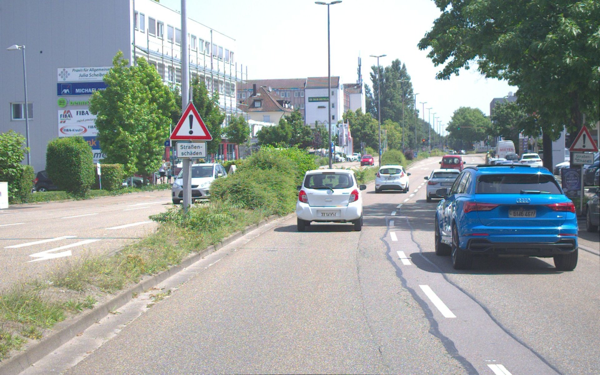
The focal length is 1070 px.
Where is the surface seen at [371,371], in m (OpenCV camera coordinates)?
(0.56, 1.42, 8.15)

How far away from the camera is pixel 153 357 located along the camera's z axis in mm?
8830

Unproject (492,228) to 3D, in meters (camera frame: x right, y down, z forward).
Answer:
(2.74, 0.63, 15.09)

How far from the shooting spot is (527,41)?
89.8 ft

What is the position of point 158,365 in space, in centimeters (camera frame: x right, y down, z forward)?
(-110, 142, 844)

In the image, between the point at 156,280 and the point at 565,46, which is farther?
the point at 565,46

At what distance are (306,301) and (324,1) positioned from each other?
47.1 m

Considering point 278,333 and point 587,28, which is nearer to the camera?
point 278,333

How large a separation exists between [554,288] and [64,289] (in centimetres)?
652

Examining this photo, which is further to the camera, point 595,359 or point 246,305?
point 246,305

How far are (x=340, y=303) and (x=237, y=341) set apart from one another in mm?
2708

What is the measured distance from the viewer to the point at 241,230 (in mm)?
23287

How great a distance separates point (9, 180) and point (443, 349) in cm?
3632

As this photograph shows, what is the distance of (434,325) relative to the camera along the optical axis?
35.2 ft

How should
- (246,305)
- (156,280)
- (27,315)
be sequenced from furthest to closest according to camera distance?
(156,280)
(246,305)
(27,315)

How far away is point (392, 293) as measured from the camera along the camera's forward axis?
1326 centimetres

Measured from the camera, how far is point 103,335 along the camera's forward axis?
32.4 ft

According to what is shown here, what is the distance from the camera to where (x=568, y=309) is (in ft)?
38.9

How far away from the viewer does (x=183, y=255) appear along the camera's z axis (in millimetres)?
16365

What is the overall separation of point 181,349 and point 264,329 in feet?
4.41

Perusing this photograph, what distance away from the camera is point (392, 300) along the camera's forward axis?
491 inches

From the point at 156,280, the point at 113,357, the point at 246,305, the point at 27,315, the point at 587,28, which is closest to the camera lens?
the point at 113,357

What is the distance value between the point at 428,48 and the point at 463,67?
22.7 feet
